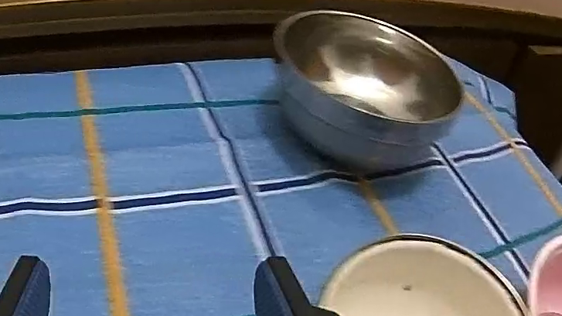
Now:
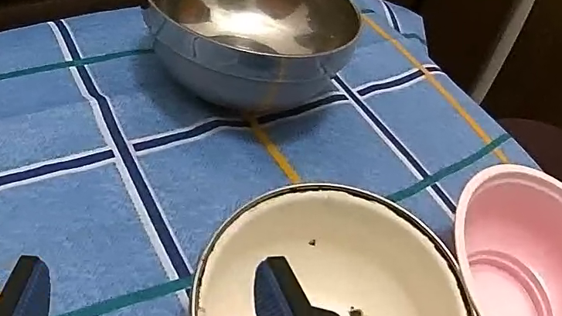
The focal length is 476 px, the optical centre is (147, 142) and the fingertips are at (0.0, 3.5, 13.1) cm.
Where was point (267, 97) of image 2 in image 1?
[375, 156]
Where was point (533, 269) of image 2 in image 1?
out of view
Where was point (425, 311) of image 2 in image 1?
out of view
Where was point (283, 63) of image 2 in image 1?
[391, 126]
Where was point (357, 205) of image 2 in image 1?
[449, 257]
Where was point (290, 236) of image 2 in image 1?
[388, 280]
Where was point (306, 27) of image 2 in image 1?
[414, 95]
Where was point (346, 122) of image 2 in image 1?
[441, 186]
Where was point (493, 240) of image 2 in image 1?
[559, 305]
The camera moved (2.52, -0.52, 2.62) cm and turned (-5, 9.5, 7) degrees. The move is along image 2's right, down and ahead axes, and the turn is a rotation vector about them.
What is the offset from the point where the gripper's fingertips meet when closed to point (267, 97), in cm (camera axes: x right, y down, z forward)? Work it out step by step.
In image 1: (375, 156)
Lens distortion: too large to triangulate
Estimated depth ~ 23.8 cm
Right of the camera = (x - centre x) * depth / focal length = (267 - 147) * 23.8 / 476 = 6.0 cm
Down from the camera = (y - centre y) * depth / focal length = (97 - 142) * 23.8 / 476 = -2.2 cm
Offset = (right, down, depth) - fingertips = (6.0, -2.2, 23.8) - (0.0, 3.5, 13.1) = (6.0, -5.7, 10.7) cm
Would closing now pinch that exact spot? no
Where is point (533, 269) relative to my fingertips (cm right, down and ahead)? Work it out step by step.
In image 1: out of view, so can't triangulate
Estimated depth ~ 18.5 cm
Right of the camera ~ 20.6 cm
Down from the camera ~ 6.8 cm
Offset = (right, down, depth) - fingertips = (20.6, 6.8, 18.5) - (0.0, 3.5, 13.1) = (20.6, 3.3, 5.4) cm
Would closing now pinch that exact spot? no
